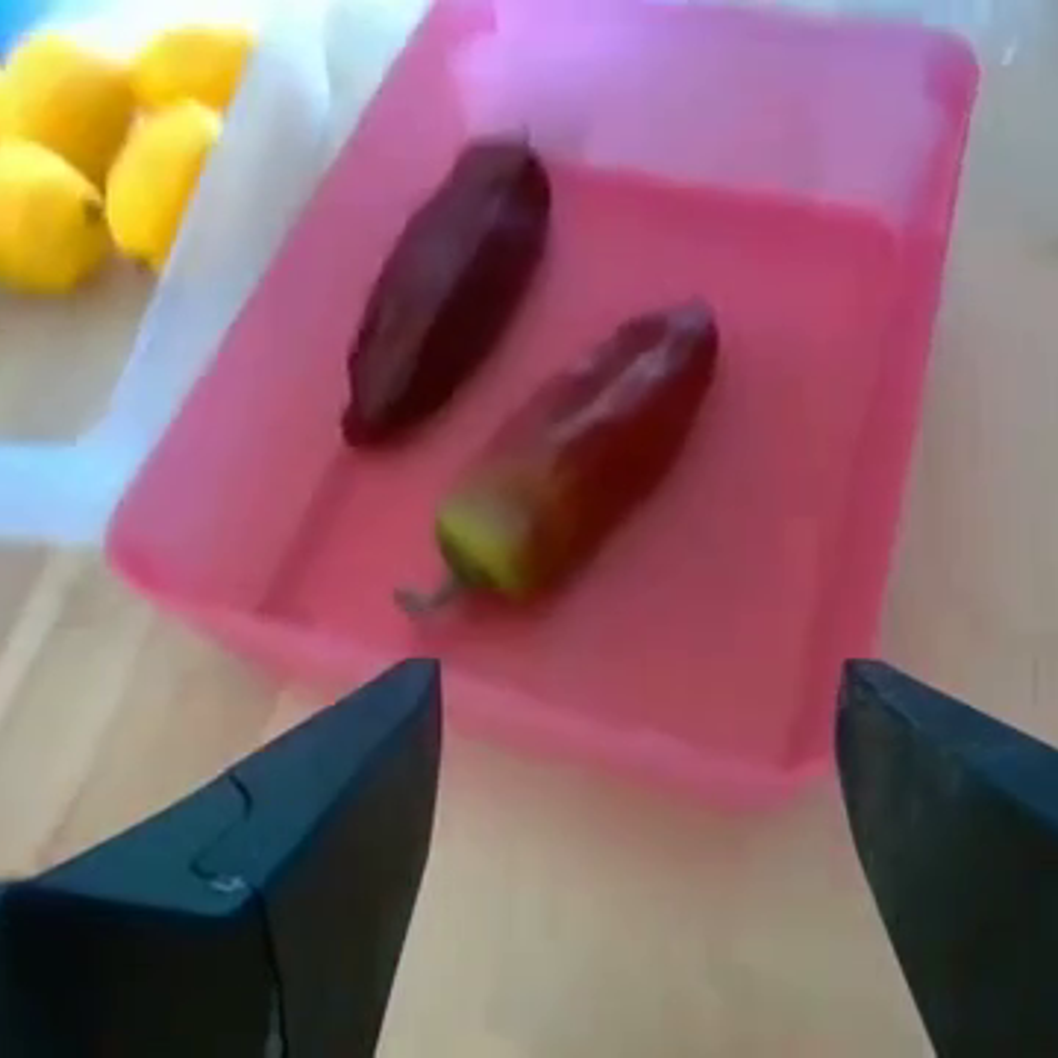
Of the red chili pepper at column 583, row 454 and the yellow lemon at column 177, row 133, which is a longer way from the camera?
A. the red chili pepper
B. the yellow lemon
B
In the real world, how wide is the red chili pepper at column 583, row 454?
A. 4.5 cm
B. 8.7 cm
A
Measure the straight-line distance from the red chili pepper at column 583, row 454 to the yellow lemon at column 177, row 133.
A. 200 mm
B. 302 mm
A
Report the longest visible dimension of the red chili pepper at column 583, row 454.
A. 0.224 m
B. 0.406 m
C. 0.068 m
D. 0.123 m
D
